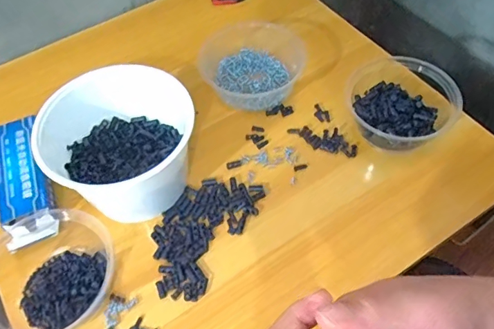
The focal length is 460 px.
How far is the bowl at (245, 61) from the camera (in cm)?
63.3
